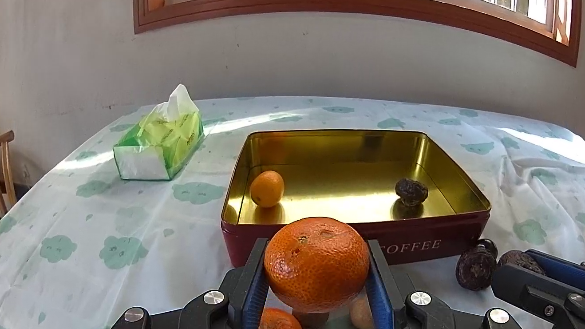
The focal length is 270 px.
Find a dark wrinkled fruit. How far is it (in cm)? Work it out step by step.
Location: (411, 192)
Edges: (394, 188), (427, 197)
Span in pixels = sqrt((427 - 394)^2 + (197 - 188)^2) = 34 px
True span ≈ 3.7 cm
Depth = focal length * true span / span in pixels = 270 * 3.7 / 34 = 29.4 cm
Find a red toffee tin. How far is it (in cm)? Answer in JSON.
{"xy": [421, 243], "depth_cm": 21.2}
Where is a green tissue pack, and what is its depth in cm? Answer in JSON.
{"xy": [160, 145], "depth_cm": 30.5}
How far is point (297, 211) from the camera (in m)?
0.28
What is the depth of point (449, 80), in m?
0.70
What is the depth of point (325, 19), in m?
0.65
